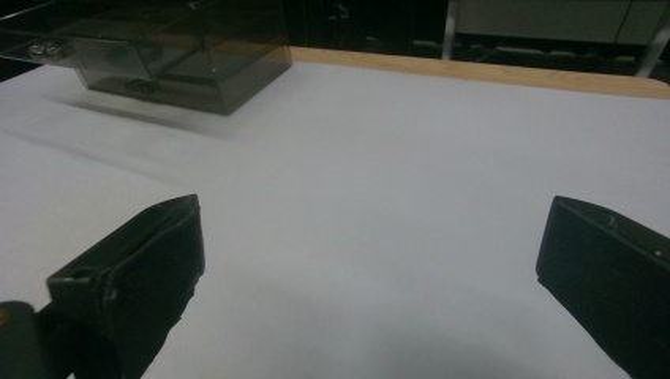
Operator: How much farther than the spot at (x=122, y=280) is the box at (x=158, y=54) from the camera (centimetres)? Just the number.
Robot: 21.2
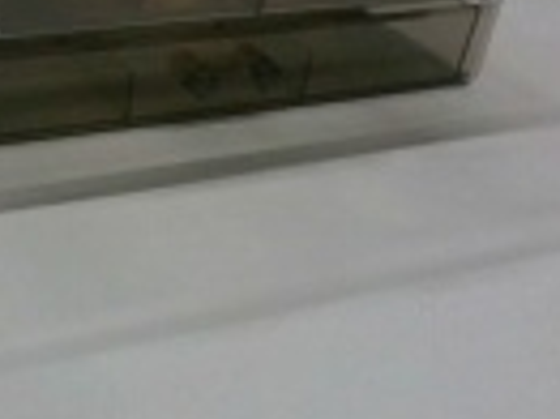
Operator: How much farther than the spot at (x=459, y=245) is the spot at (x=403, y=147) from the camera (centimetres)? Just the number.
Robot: 4.7
